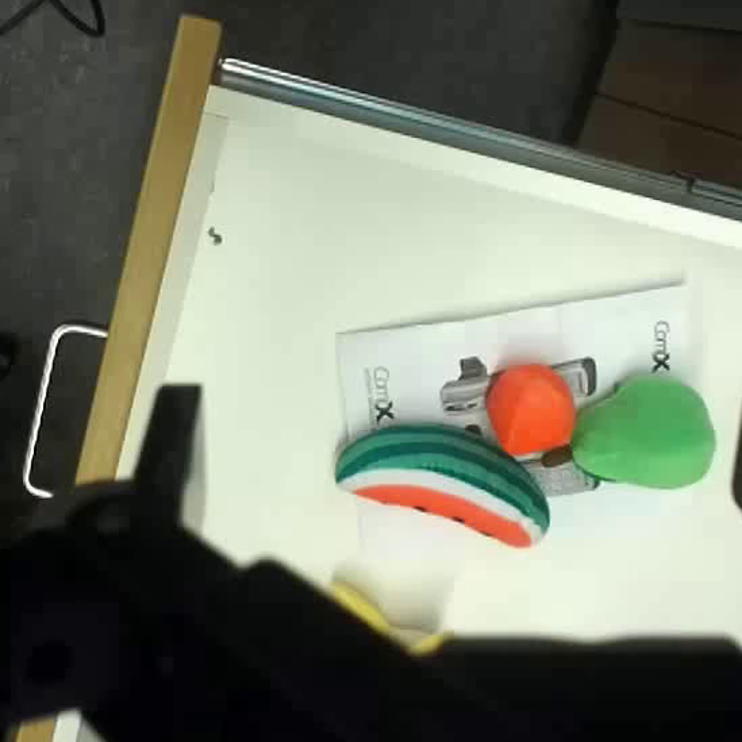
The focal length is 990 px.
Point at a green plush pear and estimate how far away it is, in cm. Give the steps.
Location: (645, 433)
Opposite edges: (637, 483), (655, 374)
Apparent size = √((655 - 637)² + (483 - 374)²) = 110 px
Real size ≈ 6.5 cm
Distance from the camera = focal length × real size / apparent size = 990 × 6.5 / 110 = 58.5 cm
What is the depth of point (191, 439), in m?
0.138
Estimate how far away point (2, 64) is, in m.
1.216
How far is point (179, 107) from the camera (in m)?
0.429
